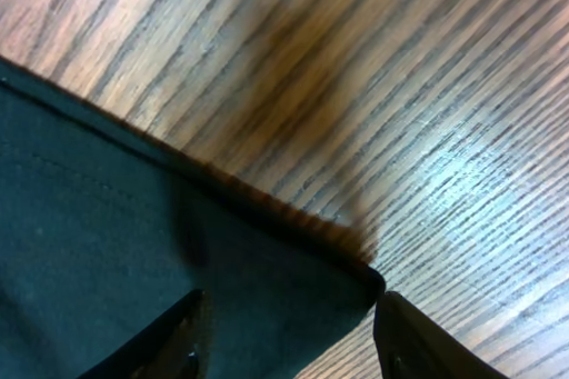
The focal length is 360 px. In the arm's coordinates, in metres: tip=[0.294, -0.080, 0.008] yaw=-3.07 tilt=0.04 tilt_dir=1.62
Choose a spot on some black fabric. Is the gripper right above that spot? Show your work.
Black fabric: pixel (75, 205)
Where the gripper would land: (292, 270)
Gap right in the picture ≈ -0.062 m
Gap up in the picture ≈ 0.020 m
Picture right, in the arm's axes = (cos(yaw), sin(yaw)) = (cos(-3.07), sin(-3.07)) = (-0.997, -0.072)
Picture up, in the arm's axes = (-sin(yaw), cos(yaw)) = (0.072, -0.997)
Move = gap right × picture right + gap up × picture up = -0.062 × (-0.997, -0.072) + 0.020 × (0.072, -0.997) = (0.063, -0.015) m
Target = tip + move = (0.294, -0.080) + (0.063, -0.015) = (0.357, -0.095) m
Distance to move = √(0.063² + (-0.015)²) = 0.065 m
Lined up (within 0.02 m)? 0.065 ≥ 0.02, so no
